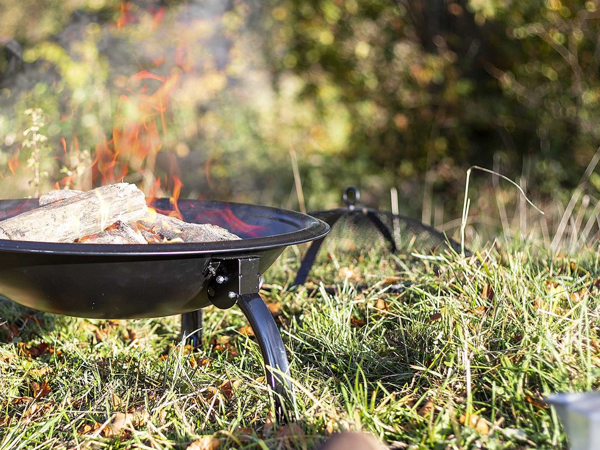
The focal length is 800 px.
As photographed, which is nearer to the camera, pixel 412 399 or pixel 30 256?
pixel 30 256

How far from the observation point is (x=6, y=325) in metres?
3.10

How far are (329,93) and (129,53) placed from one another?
71.3 inches

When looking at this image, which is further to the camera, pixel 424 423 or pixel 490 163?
pixel 490 163

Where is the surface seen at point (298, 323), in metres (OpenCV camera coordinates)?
(-0.01, 0.38, 3.09)

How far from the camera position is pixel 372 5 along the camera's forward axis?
22.7 ft

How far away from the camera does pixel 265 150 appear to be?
7653mm

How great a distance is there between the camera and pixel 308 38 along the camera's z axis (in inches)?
288

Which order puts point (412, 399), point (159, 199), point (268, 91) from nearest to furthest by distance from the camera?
point (412, 399) < point (159, 199) < point (268, 91)

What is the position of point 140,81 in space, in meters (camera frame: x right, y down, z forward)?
(-1.40, -1.27, 7.03)

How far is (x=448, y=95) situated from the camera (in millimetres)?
6631

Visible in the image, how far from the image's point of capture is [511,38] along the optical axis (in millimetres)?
6238

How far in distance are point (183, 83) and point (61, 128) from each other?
1469 mm

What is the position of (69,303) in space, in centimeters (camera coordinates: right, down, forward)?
(-65, 22, 219)

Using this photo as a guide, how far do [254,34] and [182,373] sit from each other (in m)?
5.43

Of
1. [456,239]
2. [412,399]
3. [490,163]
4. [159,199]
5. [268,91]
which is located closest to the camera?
[412,399]

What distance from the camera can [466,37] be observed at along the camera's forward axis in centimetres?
657

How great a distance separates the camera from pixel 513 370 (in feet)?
7.81

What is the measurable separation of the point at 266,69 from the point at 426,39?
158 cm

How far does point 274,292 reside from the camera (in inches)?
136

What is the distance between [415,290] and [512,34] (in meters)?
3.54

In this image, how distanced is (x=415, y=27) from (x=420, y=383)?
482 centimetres
